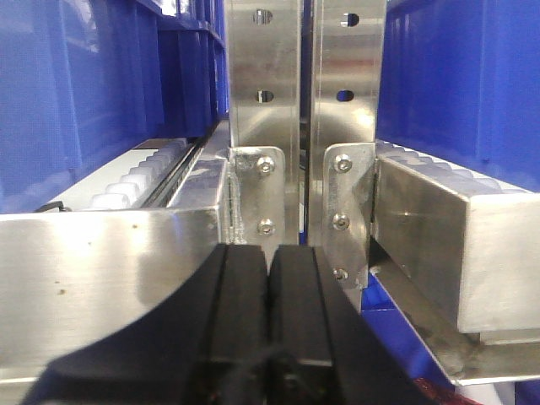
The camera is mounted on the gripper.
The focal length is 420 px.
Query: Report the point-to-point distance between point <24, 227> and point <68, 247>. Give it in metres.
Result: 0.021 m
Query: please estimate depth for point <24, 227>
Give it in metres.
Result: 0.174 m
Query: Tell me by how much point <164, 33> is farther from the camera than point <19, 191>. Give it in metres.
Result: 0.358 m
